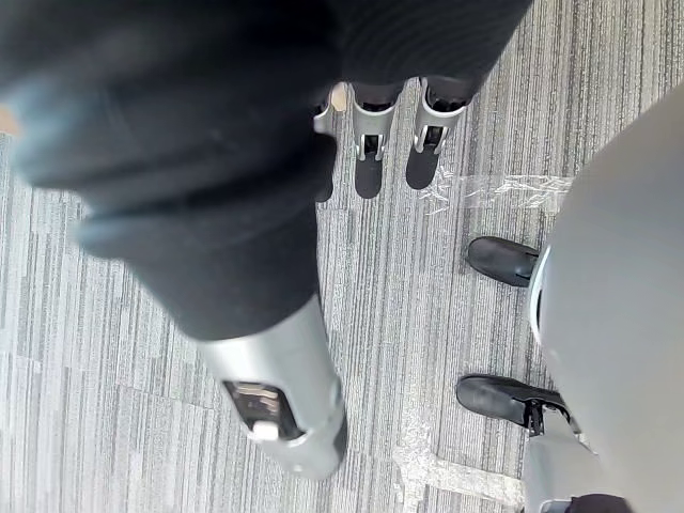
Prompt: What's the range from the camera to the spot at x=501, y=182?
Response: About 54 centimeters from the camera.

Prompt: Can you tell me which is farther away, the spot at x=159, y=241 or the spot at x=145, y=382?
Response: The spot at x=145, y=382 is further.

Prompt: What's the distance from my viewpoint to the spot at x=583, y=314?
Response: I'd estimate 11 centimeters.

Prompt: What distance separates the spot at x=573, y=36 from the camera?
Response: Its depth is about 51 centimeters.

